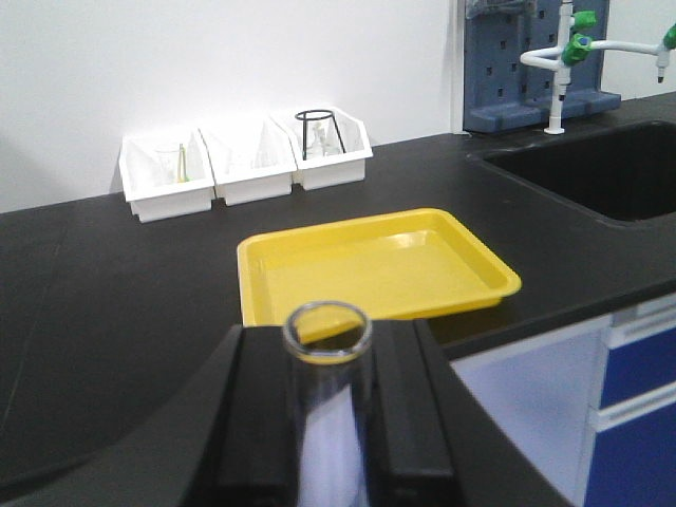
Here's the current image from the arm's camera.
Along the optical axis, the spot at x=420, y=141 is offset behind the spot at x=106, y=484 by 48.2in.
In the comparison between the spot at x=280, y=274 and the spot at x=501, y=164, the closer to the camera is the spot at x=280, y=274.
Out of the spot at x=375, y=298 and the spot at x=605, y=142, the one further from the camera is the spot at x=605, y=142.
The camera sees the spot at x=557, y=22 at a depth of 50.9in.
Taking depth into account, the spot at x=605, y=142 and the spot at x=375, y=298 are 34.2in apart.
